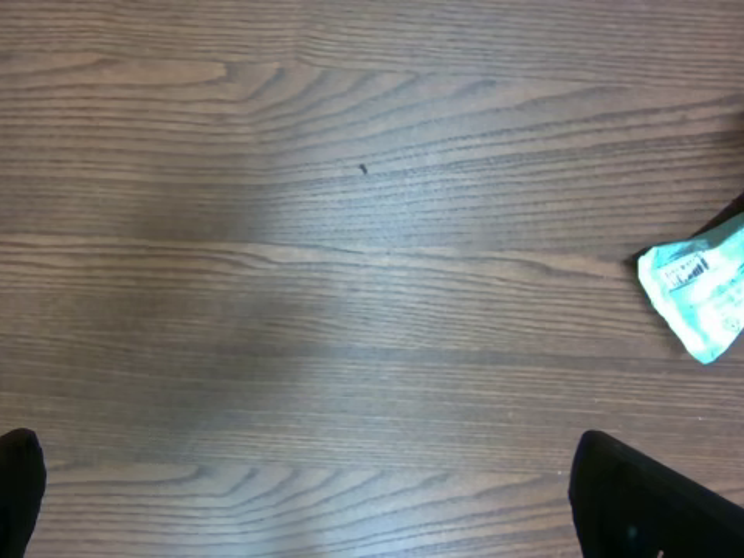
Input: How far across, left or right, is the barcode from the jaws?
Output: right: 26.5cm
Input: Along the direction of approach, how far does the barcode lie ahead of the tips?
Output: roughly 24.1cm
